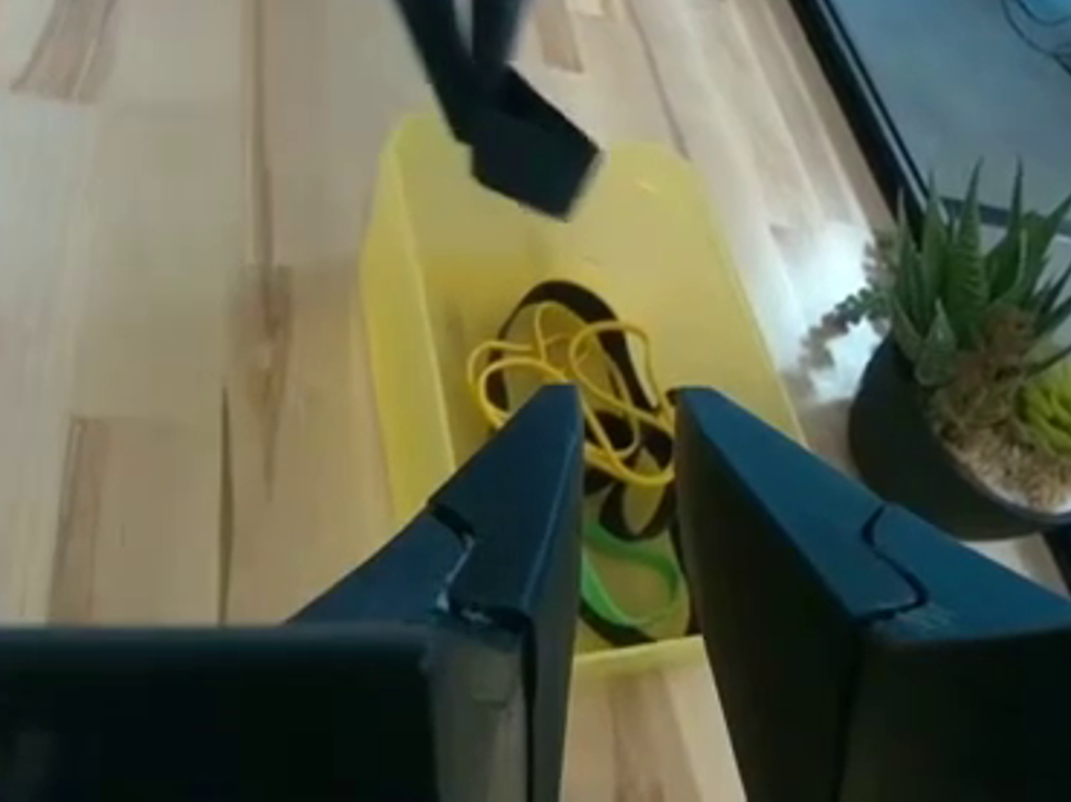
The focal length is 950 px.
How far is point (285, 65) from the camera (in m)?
0.402
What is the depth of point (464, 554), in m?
0.065
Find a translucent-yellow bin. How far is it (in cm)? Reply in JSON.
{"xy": [458, 253], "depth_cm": 37.2}
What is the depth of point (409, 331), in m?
0.285
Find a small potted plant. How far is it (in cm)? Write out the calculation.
Position in the image: (991, 424)
Endpoints: (929, 197), (1022, 535)
Size in the image = √((1022 − 929)² + (535 − 197)²) = 351 px
Actual size ≈ 13.2 cm
Depth = focal length × actual size / size in the image = 950 × 13.2 / 351 = 35.7 cm
